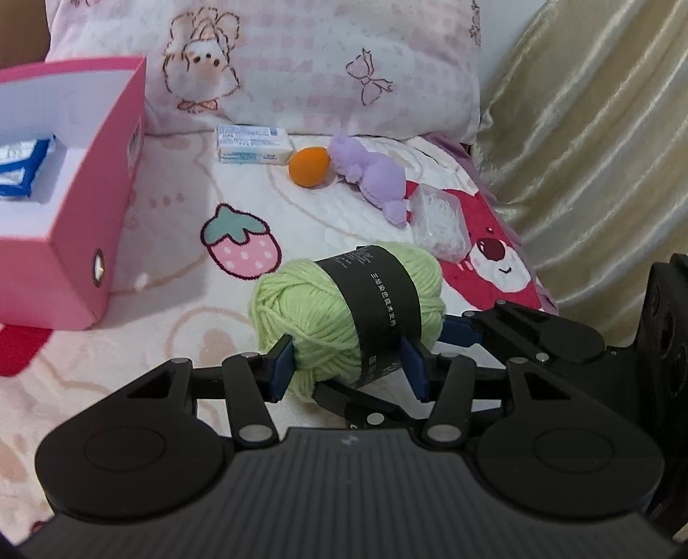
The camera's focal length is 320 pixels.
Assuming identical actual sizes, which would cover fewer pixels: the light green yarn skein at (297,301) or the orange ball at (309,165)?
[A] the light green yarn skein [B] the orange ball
[B] the orange ball

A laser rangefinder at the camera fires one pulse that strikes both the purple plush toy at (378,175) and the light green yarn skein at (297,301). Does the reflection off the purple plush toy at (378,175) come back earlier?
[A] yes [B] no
[B] no

